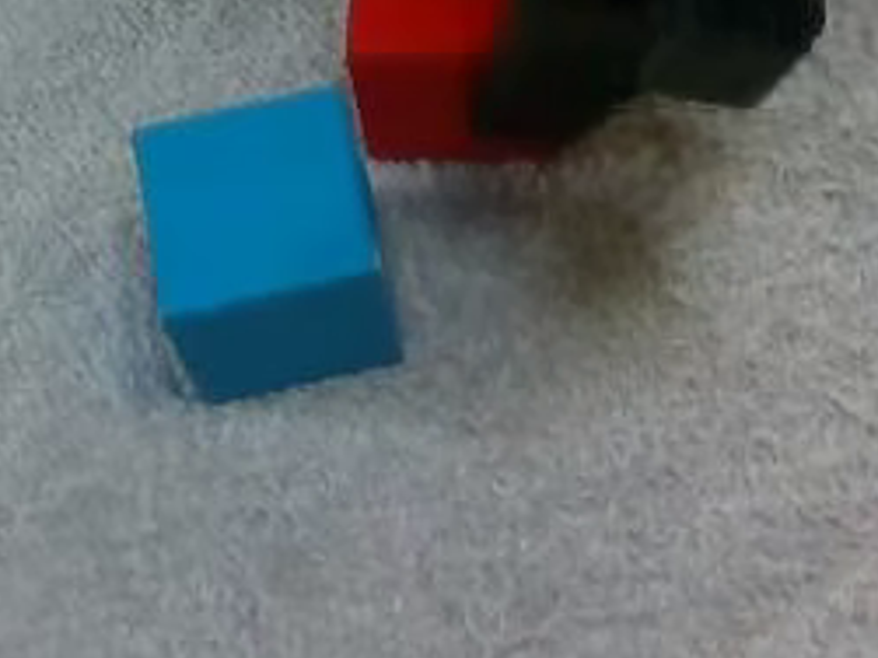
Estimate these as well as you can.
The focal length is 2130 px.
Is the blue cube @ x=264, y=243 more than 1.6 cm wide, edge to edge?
yes
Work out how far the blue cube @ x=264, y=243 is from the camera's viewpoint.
about 36.0 cm
